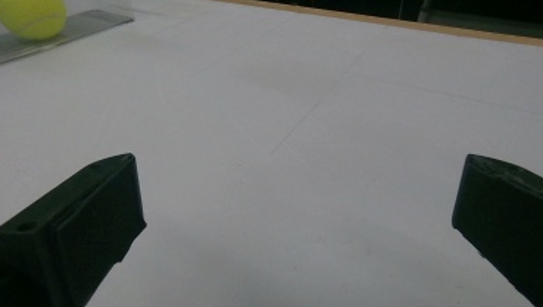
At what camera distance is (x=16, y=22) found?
319mm

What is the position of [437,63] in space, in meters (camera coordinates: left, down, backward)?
(-0.157, -0.085, -0.302)

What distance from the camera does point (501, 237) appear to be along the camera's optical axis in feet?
0.246

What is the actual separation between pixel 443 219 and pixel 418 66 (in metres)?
0.185

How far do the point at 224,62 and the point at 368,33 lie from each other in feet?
0.573

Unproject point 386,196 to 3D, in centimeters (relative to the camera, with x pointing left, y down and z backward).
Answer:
(-6.2, 2.3, -17.3)

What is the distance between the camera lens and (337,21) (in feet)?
1.331

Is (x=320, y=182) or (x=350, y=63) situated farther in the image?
(x=350, y=63)

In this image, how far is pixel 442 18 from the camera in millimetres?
1400

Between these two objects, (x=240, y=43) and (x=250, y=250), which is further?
(x=240, y=43)

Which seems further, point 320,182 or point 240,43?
point 240,43

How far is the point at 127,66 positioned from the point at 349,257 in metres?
0.273

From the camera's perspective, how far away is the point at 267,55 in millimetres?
323

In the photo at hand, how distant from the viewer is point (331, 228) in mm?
157

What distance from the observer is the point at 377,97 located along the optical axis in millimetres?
254

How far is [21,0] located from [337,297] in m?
0.388

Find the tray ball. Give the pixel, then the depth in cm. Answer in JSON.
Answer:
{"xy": [28, 9], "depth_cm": 31.9}

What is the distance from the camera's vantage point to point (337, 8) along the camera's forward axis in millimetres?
1685
